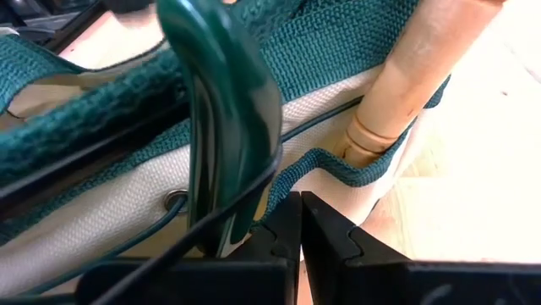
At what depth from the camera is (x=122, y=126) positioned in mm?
70

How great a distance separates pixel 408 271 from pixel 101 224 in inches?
3.62

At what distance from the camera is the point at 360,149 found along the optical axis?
10.5cm

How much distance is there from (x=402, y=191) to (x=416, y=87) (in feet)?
0.420

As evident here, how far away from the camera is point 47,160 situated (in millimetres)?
67

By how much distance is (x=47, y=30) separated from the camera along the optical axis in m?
0.463

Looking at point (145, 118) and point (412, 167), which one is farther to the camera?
point (412, 167)

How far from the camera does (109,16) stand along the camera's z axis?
54.7 centimetres

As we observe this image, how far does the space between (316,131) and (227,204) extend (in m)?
0.049

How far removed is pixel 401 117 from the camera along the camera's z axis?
0.093 m

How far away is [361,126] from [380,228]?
10.6cm

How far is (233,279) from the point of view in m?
0.035

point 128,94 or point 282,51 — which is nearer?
point 128,94

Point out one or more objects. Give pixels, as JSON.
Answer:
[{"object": "wooden handle", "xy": [406, 85]}]

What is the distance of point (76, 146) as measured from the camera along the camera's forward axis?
0.223ft

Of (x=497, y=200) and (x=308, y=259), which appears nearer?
(x=308, y=259)

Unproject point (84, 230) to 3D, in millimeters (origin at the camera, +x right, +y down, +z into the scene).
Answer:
(-62, 25, 89)

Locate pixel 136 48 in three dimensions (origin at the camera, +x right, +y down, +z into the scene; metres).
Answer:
(-0.215, -0.168, 0.428)
